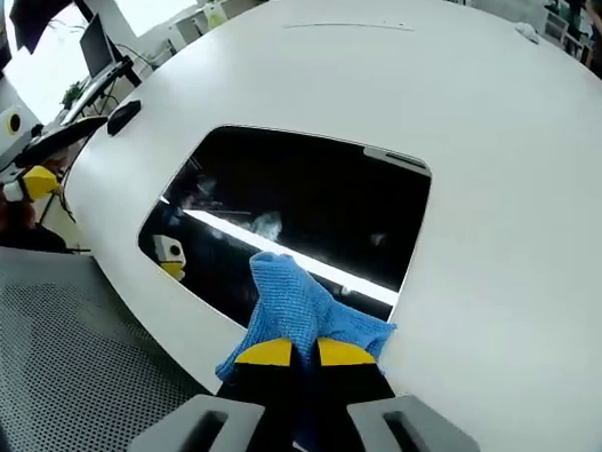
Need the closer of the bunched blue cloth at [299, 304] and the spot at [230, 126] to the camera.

The bunched blue cloth at [299, 304].

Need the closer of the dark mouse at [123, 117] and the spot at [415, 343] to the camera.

The spot at [415, 343].

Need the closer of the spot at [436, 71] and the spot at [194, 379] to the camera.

The spot at [194, 379].

